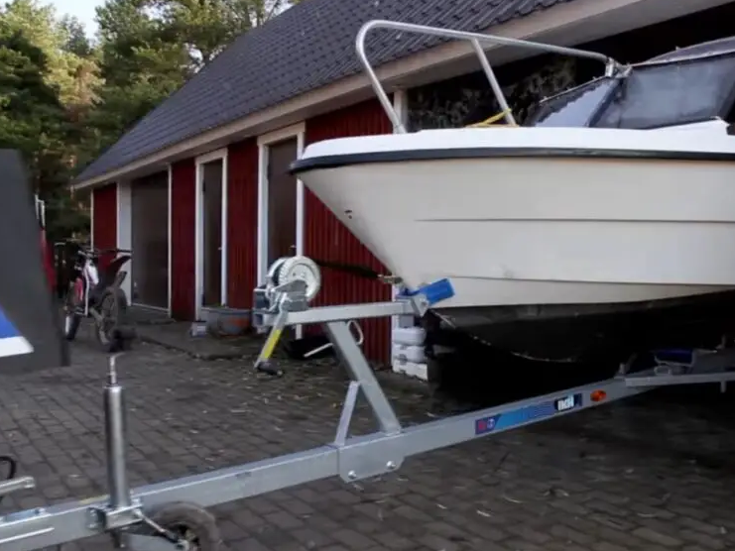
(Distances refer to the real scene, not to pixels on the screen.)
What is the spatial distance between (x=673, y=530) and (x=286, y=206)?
6.97m

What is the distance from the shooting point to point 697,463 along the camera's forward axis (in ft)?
15.2

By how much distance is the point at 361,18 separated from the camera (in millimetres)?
9557

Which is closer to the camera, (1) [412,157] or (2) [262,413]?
(1) [412,157]

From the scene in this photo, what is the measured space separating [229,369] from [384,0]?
14.9ft

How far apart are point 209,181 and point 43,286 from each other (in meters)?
10.3

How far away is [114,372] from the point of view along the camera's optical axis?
2741 mm

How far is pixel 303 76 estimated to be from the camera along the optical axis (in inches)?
355

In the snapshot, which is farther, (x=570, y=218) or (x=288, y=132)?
(x=288, y=132)

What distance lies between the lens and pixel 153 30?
979 inches

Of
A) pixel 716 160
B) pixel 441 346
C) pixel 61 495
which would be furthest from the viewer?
pixel 441 346

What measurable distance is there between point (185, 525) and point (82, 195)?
2100 centimetres

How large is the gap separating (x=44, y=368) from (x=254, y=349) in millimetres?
7028

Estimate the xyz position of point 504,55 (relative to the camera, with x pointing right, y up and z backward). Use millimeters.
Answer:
(1051, 1686, -6290)

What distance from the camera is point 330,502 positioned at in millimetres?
4030

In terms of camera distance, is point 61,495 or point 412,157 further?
point 61,495

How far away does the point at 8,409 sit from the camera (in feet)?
20.5

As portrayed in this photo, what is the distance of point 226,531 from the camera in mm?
3647

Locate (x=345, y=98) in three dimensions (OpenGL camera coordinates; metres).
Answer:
(-0.21, 1.72, -8.03)

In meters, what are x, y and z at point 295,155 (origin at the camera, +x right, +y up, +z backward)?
(-0.84, 1.41, -9.66)

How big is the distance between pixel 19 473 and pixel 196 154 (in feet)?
28.0

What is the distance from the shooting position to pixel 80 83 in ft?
110

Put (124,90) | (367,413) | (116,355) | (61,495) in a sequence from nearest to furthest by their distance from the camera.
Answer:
(116,355) → (61,495) → (367,413) → (124,90)
